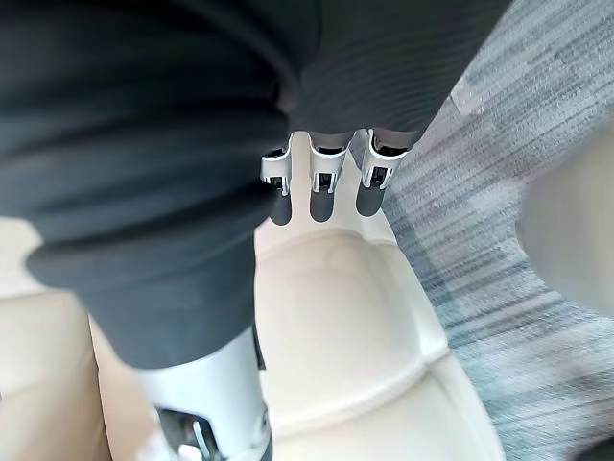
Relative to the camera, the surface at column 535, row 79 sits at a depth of 18.9 inches.
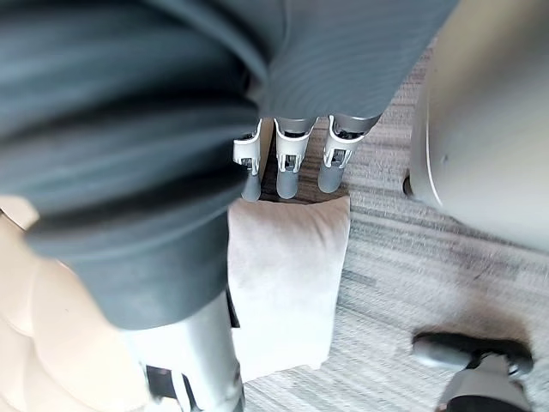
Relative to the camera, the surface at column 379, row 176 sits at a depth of 22.1 inches.
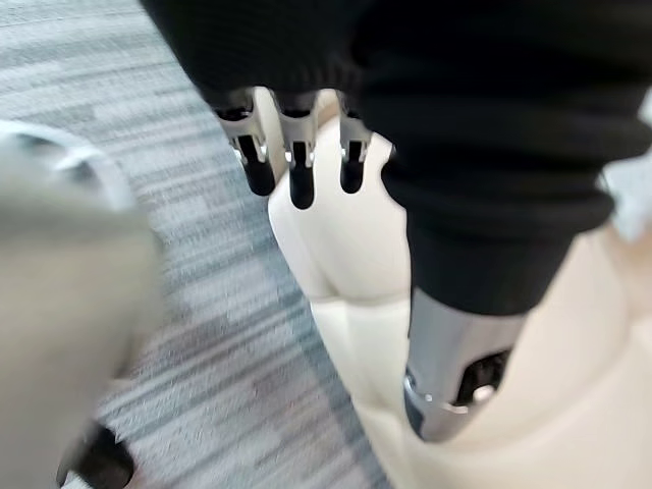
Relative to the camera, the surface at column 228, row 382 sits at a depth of 21.7 inches.
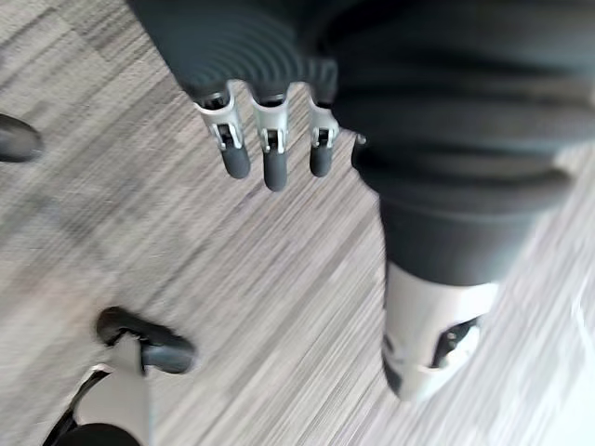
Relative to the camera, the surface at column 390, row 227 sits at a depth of 3.0 inches.
